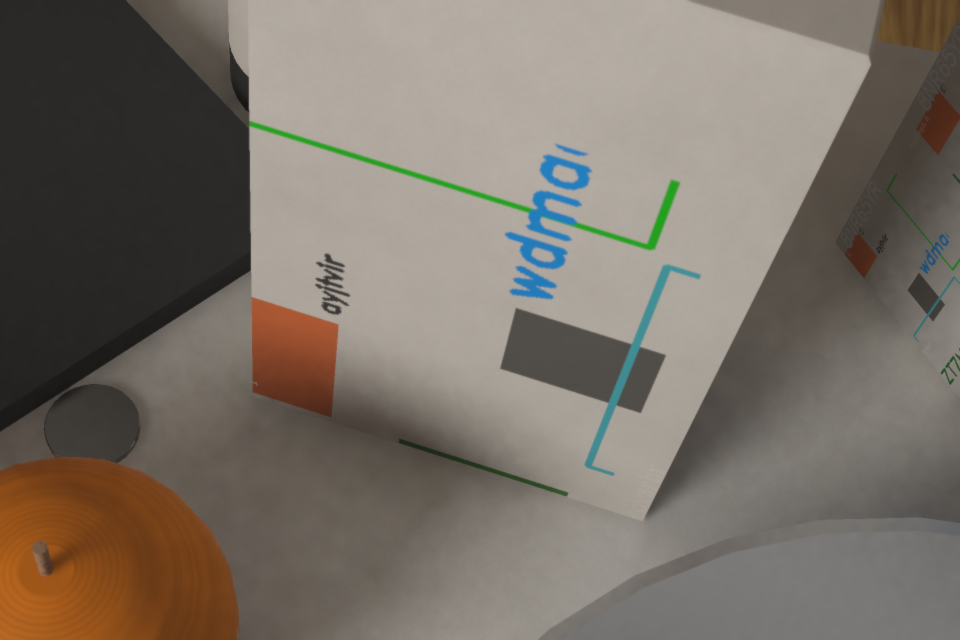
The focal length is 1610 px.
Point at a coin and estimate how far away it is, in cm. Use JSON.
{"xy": [92, 424], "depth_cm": 36.6}
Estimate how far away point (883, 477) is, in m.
0.385
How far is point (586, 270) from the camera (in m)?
0.294
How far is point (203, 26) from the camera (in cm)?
43.1
